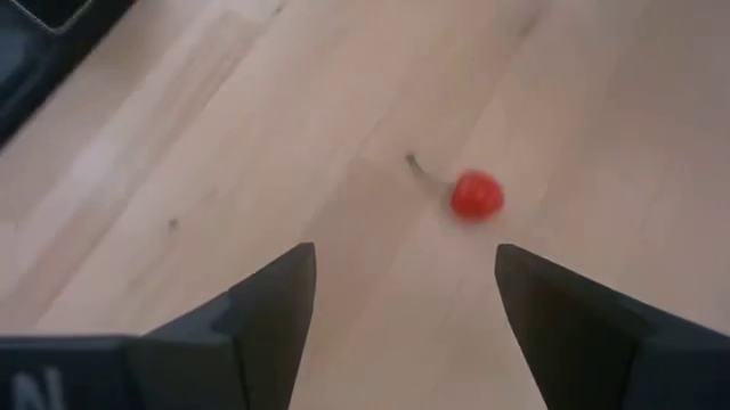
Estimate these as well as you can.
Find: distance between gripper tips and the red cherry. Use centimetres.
8.4
